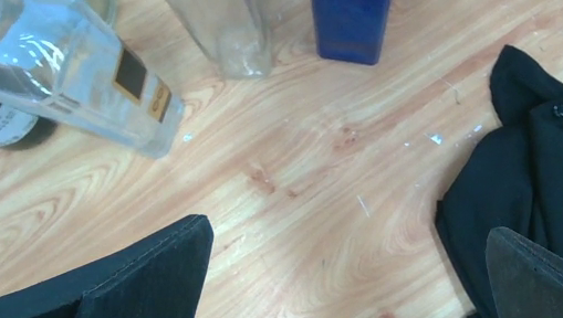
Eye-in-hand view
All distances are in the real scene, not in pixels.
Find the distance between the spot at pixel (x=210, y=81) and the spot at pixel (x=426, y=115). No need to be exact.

0.21 meters

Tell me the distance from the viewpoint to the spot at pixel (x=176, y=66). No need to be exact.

0.47 meters

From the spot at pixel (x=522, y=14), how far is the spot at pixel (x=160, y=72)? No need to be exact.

0.36 meters

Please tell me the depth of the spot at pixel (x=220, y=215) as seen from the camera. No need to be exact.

0.45 meters

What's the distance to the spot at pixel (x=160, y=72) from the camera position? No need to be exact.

0.48 meters

